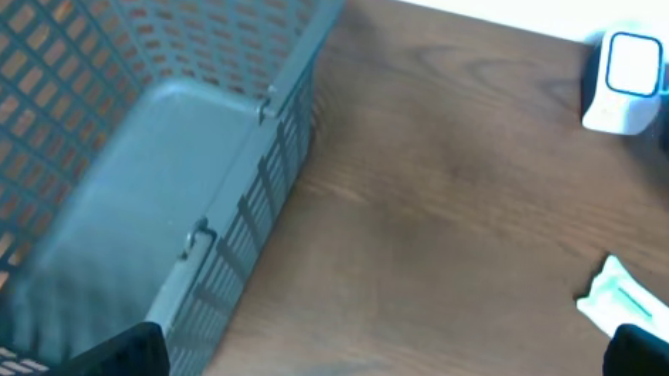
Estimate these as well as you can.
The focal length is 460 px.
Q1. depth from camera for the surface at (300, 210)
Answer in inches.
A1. 23.2

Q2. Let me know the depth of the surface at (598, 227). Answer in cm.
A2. 56.8

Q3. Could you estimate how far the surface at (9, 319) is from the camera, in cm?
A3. 52.8

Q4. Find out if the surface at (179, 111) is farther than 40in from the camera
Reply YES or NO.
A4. NO

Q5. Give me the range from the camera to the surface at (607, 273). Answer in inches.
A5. 20.7

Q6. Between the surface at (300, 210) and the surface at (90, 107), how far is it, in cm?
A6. 26.4

